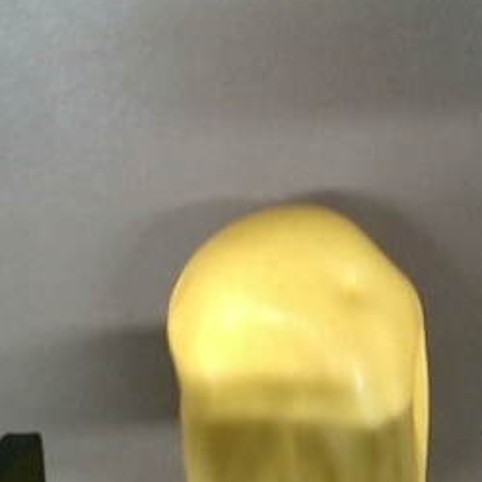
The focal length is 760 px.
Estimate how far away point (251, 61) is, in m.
0.174
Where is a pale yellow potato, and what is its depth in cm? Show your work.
Position in the image: (294, 321)
Edge pixels: (183, 436), (426, 405)
Apparent span = √((426 − 183)² + (436 − 405)²) = 245 px
Real span ≈ 5.3 cm
Distance from the camera = focal length × real span / apparent span = 760 × 5.3 / 245 = 16.4 cm
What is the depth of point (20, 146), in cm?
17.7
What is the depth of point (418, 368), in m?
0.162
